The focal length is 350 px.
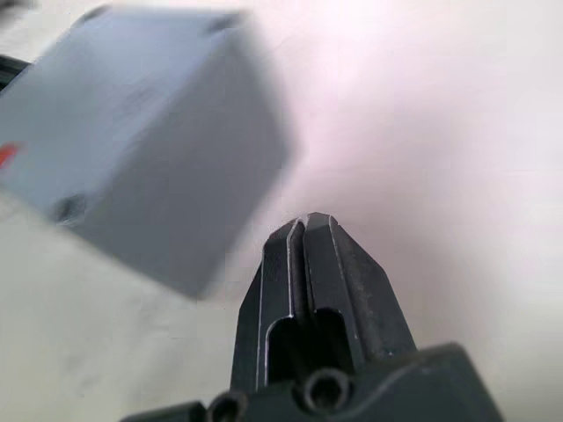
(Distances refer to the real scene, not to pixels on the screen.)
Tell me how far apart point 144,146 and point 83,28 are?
0.066 m

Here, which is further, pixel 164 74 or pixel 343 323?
pixel 164 74

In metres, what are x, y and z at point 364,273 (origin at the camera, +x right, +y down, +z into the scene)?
(0.016, 0.013, 0.069)

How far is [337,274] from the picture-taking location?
67 mm

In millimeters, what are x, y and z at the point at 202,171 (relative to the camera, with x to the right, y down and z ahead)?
(-18, -9, 80)

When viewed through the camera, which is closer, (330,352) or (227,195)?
(330,352)

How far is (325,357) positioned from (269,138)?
0.189ft

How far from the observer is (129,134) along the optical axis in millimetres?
77

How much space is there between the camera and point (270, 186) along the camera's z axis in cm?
9.7

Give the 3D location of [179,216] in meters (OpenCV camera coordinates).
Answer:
(-0.023, 0.002, 0.077)

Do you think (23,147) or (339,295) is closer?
(339,295)

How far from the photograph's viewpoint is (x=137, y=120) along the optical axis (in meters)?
0.078

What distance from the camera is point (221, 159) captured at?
84 millimetres

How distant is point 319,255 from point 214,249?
30mm

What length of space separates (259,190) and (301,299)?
42 millimetres

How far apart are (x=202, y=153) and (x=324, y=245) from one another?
0.035 metres

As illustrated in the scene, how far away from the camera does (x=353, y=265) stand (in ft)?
0.230

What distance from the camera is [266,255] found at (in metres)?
0.092

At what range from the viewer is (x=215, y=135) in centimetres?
9.3

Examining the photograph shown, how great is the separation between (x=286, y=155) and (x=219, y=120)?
22mm

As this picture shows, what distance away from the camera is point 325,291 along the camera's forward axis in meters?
0.065
